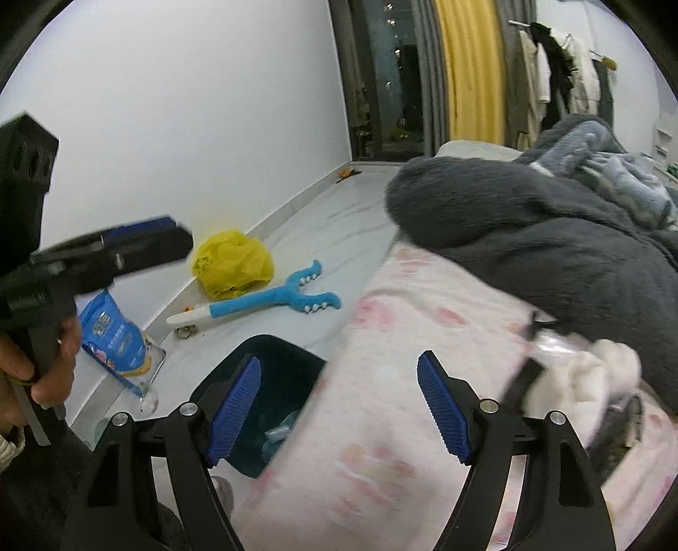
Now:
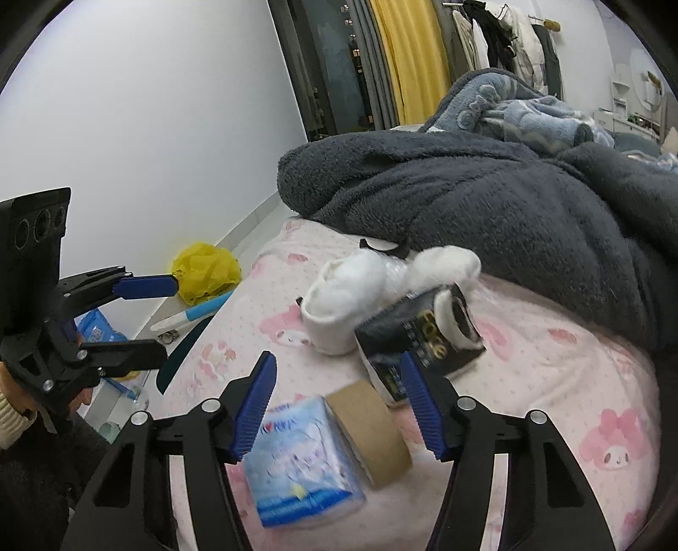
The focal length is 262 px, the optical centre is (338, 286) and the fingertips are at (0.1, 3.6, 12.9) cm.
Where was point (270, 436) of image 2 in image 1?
out of view
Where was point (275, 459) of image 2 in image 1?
out of view
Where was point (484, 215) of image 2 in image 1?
[635, 309]
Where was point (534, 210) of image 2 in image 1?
[664, 309]
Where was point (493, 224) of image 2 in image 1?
[641, 320]
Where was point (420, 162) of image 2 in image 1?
[572, 224]
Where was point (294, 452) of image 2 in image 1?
out of view
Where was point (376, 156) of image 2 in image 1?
[536, 203]
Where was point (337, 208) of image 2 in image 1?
[492, 256]
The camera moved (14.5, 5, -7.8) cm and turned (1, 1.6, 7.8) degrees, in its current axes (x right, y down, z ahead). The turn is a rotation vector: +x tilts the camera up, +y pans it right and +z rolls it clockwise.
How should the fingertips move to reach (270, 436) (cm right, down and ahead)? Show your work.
Same point in image 1: out of view, so can't triangulate
Depth ≈ 12.1 cm
Right of the camera ≈ -3.7 cm
Down from the camera ≈ 8.2 cm
From the fingertips = (right, down, depth) - fingertips = (-3.7, 8.2, 12.1) - (0.1, 3.6, 12.9) = (-3.8, 4.6, -0.8) cm
Between the fingers? no
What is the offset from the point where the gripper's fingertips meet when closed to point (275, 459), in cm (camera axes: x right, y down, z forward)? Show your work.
Same point in image 1: out of view, so can't triangulate
Depth ≈ 11.1 cm
Right of the camera ≈ -3.2 cm
Down from the camera ≈ 9.0 cm
From the fingertips = (right, down, depth) - fingertips = (-3.2, 9.0, 11.1) - (0.1, 3.6, 12.9) = (-3.3, 5.4, -1.8) cm
Between the fingers? no
